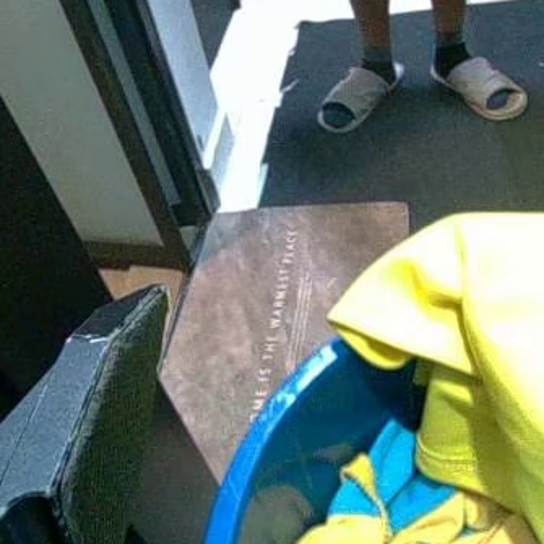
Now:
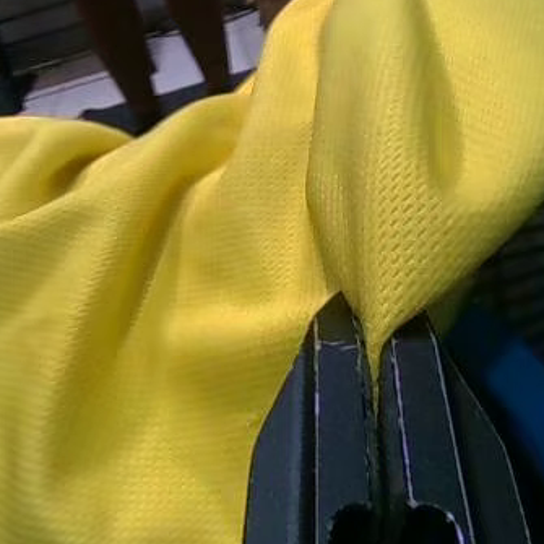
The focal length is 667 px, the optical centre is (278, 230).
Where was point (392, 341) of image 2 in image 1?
on the gripper
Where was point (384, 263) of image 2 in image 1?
out of view
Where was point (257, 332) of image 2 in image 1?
out of view
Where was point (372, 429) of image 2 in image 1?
on the gripper
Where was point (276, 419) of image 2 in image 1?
on the gripper
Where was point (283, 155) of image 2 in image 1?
out of view
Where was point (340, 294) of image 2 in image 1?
out of view
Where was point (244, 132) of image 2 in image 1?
out of view
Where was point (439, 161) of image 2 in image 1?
out of view
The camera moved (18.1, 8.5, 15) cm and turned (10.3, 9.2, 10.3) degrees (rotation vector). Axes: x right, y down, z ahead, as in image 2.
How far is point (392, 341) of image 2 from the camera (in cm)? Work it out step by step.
In image 1: it moves with the camera, so can't triangulate
Estimated depth ≈ 8.5 cm
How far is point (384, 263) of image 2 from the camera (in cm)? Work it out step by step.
In image 1: out of view, so can't triangulate
Estimated depth ≈ 9.0 cm
